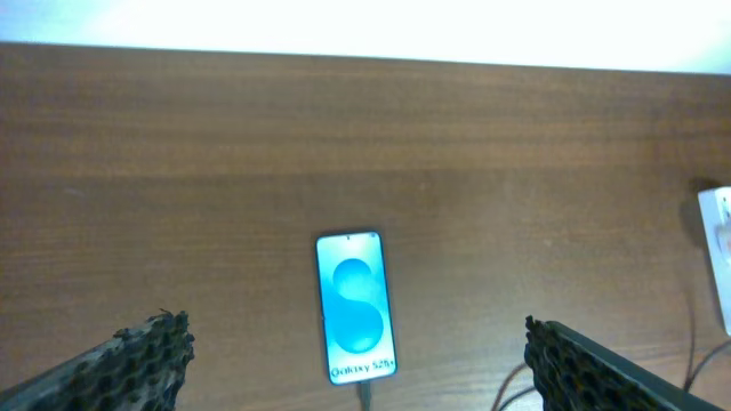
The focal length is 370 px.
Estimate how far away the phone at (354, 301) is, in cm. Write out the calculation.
Physical size ~ 15.6 cm
Edge pixels: (347, 234), (363, 379)
Apparent size = sqrt((363 - 347)**2 + (379 - 234)**2) = 146 px
Distance from the camera = focal length * physical size / apparent size = 370 * 15.6 / 146 = 39.5 cm
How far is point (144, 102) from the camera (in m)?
0.41
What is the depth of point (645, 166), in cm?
53.5
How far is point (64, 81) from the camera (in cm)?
39.4
